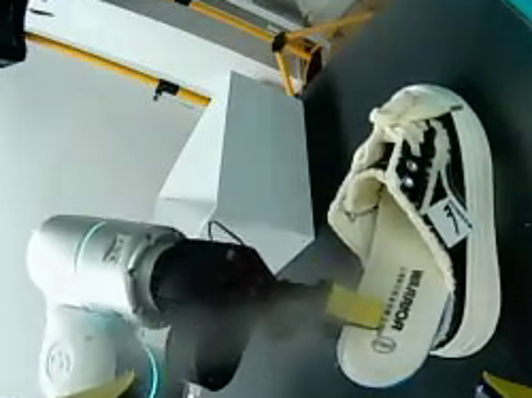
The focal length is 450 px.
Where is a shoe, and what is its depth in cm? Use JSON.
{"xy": [411, 209], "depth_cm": 30.8}
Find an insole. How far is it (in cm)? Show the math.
Position in the image: (403, 275)
Endpoints: (360, 284), (443, 309)
Apparent span = sqrt((443 - 360)^2 + (309 - 284)^2) = 87 px
Real span: about 6.4 cm
Distance = focal length * real span / apparent span = 450 * 6.4 / 87 = 33.1 cm
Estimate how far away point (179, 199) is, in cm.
91.6
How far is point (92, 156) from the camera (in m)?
1.706
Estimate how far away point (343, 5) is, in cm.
239.2
